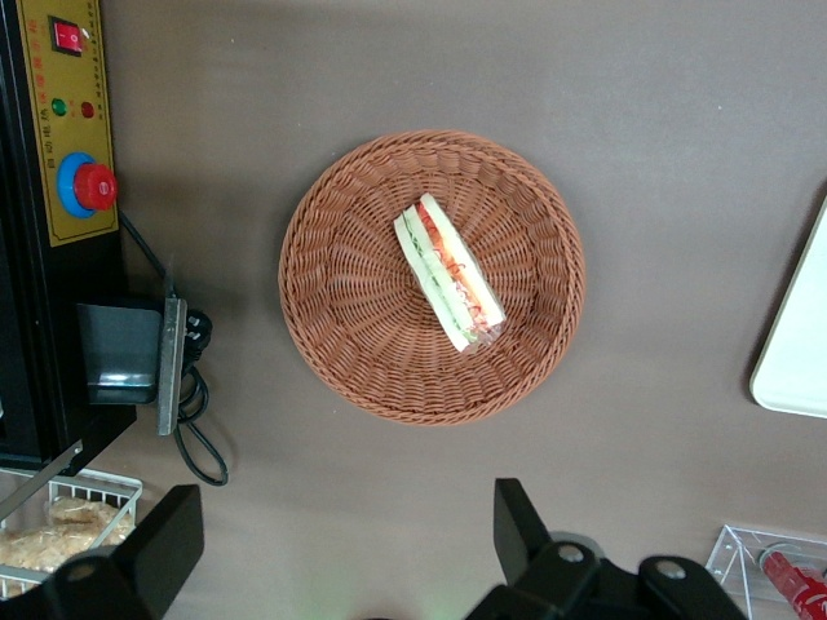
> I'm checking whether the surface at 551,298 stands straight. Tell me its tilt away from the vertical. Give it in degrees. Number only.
25
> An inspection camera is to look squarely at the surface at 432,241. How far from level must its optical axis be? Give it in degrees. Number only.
44
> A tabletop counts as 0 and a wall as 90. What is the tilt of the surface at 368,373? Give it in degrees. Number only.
56
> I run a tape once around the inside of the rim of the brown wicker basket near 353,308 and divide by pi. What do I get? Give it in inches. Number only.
11
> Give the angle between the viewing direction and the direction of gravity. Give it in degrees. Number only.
18
